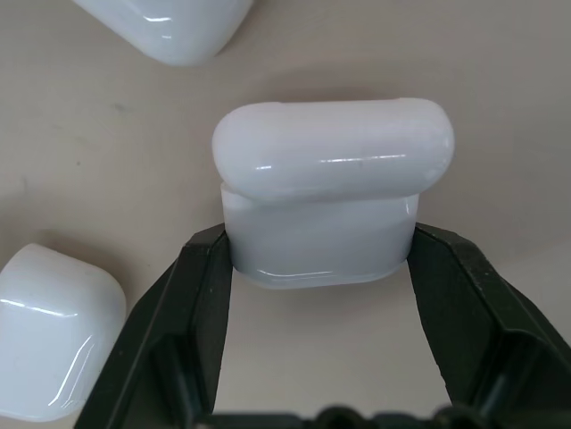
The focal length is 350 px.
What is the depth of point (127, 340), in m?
0.06
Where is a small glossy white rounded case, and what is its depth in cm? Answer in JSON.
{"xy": [326, 179], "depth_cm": 7.0}
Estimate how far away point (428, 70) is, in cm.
7.8
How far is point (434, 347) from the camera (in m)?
0.08
